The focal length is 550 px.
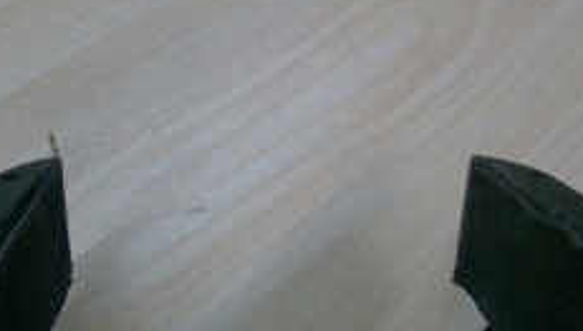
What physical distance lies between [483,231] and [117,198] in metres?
0.07

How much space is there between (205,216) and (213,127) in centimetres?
2.2

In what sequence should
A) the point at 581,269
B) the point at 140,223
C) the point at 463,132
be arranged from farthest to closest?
the point at 463,132, the point at 140,223, the point at 581,269

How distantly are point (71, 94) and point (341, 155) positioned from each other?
0.214ft

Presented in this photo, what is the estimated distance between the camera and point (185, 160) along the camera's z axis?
122 mm

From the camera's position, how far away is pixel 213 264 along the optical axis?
113 mm

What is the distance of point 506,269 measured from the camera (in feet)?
0.27

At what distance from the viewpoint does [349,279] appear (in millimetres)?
118

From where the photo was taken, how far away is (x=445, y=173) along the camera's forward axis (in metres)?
0.14

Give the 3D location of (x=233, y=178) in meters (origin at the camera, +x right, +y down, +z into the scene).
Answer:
(-0.013, 0.003, 0.123)

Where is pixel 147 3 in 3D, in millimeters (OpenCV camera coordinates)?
(-38, -43, 140)

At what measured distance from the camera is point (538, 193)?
7.6cm

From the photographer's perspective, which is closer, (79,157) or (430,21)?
(79,157)

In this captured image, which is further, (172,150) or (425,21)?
(425,21)

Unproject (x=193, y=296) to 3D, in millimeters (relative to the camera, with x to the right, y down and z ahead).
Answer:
(-20, 26, 109)

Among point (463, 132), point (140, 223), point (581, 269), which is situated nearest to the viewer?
point (581, 269)

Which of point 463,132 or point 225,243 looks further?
point 463,132

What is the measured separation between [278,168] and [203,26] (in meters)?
0.04

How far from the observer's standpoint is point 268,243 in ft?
0.39

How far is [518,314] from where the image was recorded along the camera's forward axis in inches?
3.21

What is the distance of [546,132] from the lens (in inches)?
5.76

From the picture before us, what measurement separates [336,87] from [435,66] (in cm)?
2.9

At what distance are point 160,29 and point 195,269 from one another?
0.06 meters
